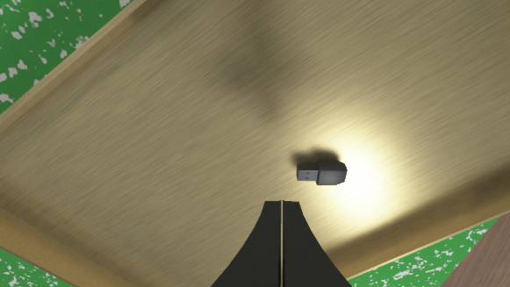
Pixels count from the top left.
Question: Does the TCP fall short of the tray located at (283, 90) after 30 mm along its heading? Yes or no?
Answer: yes

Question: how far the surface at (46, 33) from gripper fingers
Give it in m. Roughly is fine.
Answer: 0.14 m

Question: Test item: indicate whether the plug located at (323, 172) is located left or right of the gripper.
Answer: right

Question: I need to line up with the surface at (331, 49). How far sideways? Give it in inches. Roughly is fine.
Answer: 1 in to the right

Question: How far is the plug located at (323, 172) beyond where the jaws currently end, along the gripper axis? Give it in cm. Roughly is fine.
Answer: 4 cm

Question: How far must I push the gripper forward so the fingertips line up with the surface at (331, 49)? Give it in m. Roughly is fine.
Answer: 0.04 m

